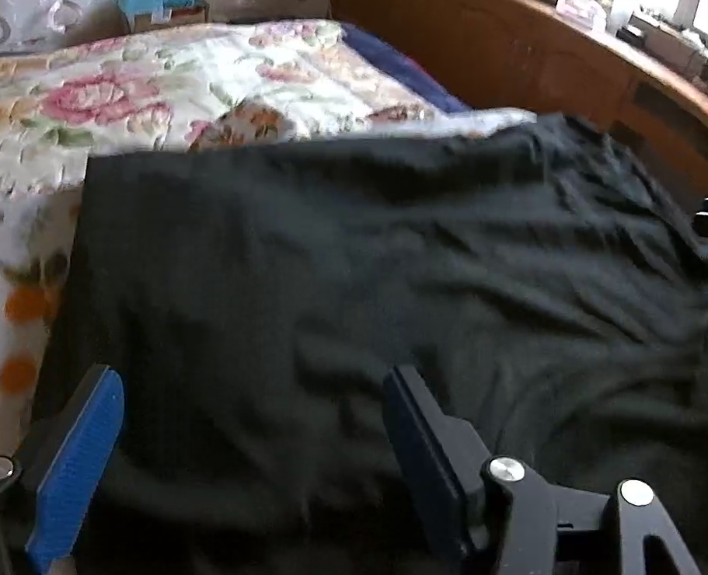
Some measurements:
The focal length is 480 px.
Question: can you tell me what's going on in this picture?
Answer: a robot gripper is open over a dark piece of fabric spread out on a bed with flowery bedding, with wooden furniture along the back.

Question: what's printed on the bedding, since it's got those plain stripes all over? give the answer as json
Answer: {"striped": false, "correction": "the bedding has a floral print, not plain stripes"}

Question: The floral bedspread at [186, 92] or the black garment at [381, 294]: which one is nearer the camera? Answer in a sentence.
Answer: Looking at the floral bedspread at [186, 92] and the black garment at [381, 294], what sits nearer the lens is the black garment.

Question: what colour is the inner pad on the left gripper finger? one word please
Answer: blue

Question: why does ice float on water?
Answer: ice floats because it's less dense than liquid water.

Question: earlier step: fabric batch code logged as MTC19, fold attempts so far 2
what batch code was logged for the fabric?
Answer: the fabric batch code was MTC19.

Question: Figure out whether point [367, 286] or point [263, 560] is nearer the camera. Answer in a sentence.
Answer: Measured from the camera, the closer of point [263, 560] and point [367, 286] is point [263, 560].

